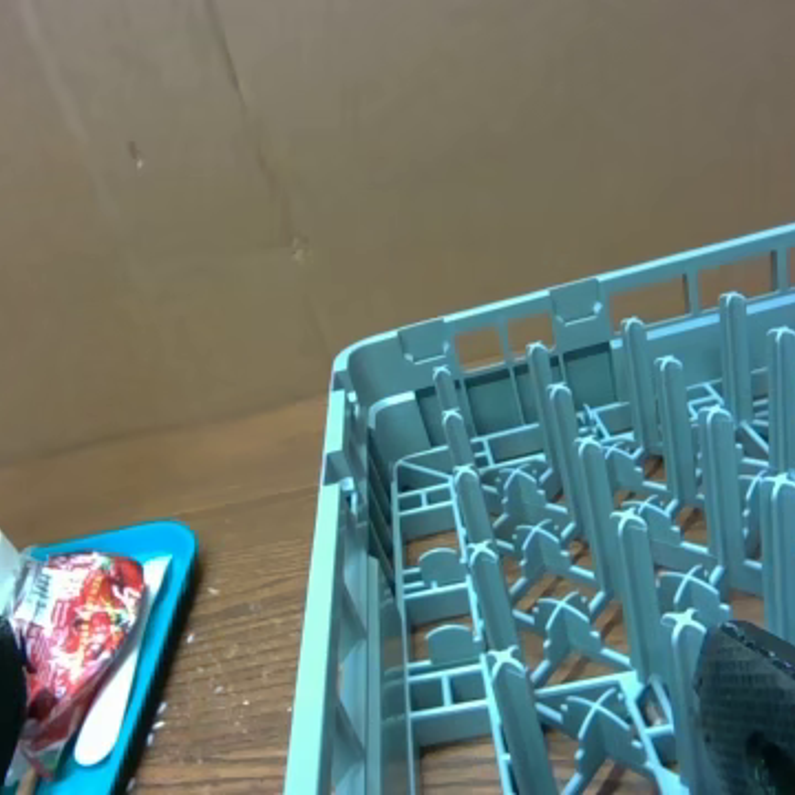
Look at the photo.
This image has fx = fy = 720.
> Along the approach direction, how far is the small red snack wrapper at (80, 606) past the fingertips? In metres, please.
around 0.235 metres
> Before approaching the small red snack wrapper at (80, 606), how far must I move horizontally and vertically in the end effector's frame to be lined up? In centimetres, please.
15.5 centimetres to the left, 19.7 centimetres down
